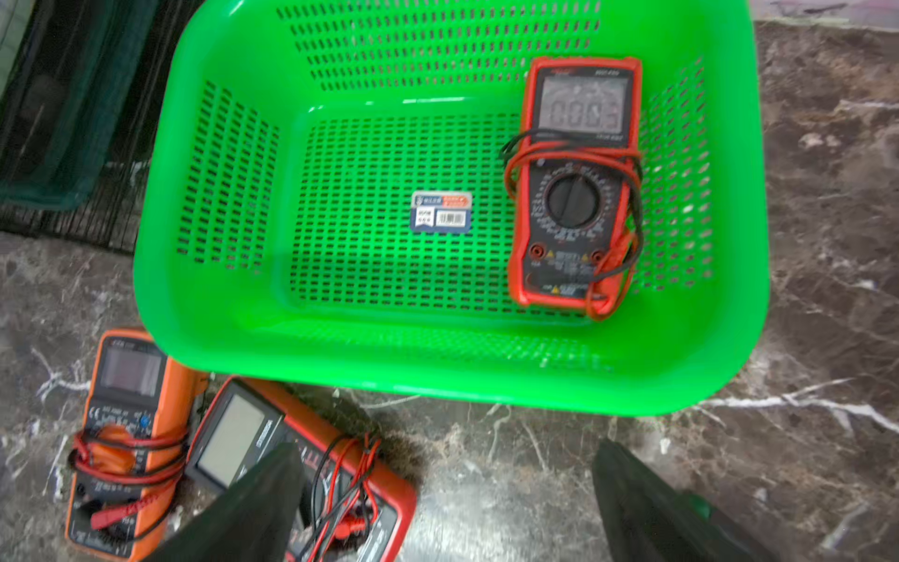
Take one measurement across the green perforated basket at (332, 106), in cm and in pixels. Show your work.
Actual span ≈ 37.0 cm
Opposite edges: (144, 207), (764, 207)
Span in the image = 764 - 144 = 620 px
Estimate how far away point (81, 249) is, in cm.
34.6
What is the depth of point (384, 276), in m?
0.281
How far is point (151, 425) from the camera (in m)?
0.257
